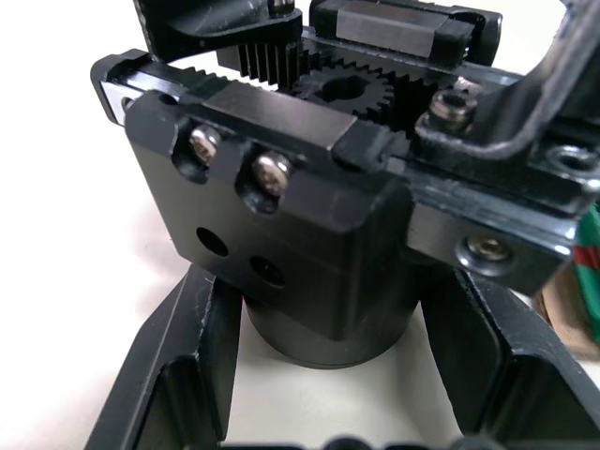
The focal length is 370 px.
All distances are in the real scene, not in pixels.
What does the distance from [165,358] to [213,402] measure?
0.042ft

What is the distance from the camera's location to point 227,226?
0.179 ft

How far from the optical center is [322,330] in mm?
60

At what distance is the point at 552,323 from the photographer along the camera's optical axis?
0.094 metres

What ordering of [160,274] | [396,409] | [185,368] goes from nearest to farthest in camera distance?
[185,368] < [396,409] < [160,274]

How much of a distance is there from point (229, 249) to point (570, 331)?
90mm

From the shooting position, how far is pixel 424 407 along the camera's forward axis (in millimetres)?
82

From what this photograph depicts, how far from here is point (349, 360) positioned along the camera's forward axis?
3.26 inches

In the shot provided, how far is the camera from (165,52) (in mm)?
65

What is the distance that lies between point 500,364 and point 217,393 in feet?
0.155

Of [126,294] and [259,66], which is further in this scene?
[126,294]

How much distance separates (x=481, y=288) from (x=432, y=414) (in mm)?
35

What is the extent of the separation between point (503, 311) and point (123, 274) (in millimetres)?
95

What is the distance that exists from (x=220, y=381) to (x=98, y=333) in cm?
4.6

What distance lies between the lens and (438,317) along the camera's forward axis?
0.248 ft

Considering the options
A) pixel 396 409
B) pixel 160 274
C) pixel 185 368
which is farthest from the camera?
pixel 160 274

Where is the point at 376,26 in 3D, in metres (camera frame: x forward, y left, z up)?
(0.067, -0.014, 0.035)

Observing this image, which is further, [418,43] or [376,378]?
[376,378]

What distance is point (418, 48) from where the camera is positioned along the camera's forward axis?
0.065m

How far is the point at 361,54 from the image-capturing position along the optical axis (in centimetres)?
6.9

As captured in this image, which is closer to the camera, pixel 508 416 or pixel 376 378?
pixel 508 416

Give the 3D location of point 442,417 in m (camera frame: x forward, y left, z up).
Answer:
(0.081, -0.032, -0.044)

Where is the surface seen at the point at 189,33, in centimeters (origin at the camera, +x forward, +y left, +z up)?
(6.4, 1.9, 3.2)
